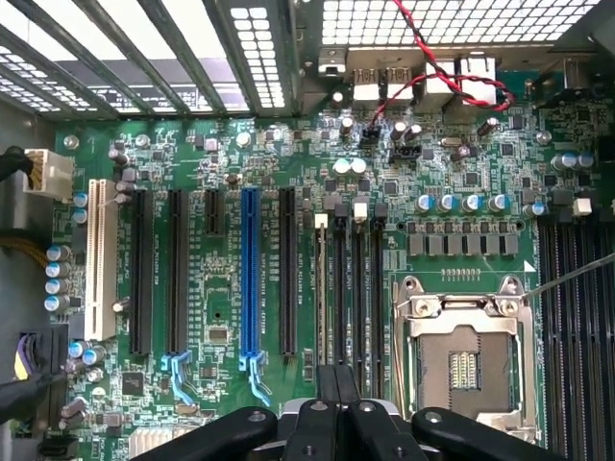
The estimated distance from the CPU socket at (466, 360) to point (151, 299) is 17.8 cm.
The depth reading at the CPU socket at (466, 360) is 20.6 cm.
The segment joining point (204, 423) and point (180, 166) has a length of 14.5 cm.
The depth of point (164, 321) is 21.0 cm.
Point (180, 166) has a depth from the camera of 21.7 cm.
